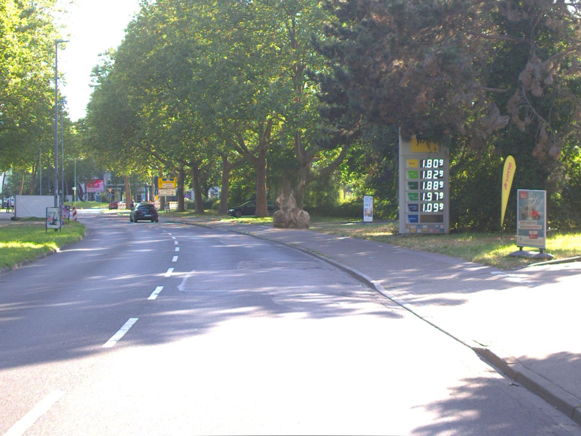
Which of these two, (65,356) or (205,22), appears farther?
(205,22)

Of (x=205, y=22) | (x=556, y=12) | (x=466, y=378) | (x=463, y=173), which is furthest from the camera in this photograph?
(x=205, y=22)

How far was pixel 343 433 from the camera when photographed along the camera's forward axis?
8149 millimetres

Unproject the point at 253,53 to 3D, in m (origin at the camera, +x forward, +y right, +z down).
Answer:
(75.58, -2.27, -9.92)

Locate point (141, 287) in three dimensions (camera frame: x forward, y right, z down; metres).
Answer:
(21.46, -2.56, 1.20)

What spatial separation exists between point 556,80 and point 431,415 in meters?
26.7

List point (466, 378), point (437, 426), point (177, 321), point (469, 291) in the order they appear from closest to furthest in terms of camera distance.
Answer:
point (437, 426) < point (466, 378) < point (177, 321) < point (469, 291)

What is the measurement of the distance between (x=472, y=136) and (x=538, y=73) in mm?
8578

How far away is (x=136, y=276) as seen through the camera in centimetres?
2489

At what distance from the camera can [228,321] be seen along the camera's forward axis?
1571 centimetres

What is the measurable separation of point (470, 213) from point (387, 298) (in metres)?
26.5

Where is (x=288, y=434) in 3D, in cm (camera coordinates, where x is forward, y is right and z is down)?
(811, -1, 140)

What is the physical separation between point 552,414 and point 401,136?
38.1 metres

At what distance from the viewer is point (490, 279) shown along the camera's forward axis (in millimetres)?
23297

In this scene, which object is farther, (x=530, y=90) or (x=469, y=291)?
(x=530, y=90)

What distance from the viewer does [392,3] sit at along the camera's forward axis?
3862 cm

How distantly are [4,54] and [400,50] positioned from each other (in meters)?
17.0

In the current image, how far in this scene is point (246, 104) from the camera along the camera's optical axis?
74.5m

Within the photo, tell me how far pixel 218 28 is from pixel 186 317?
61738mm

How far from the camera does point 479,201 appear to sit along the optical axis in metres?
44.1

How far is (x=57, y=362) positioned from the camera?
11.7 m

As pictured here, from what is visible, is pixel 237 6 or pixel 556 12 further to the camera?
pixel 237 6

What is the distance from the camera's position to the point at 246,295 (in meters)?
19.7
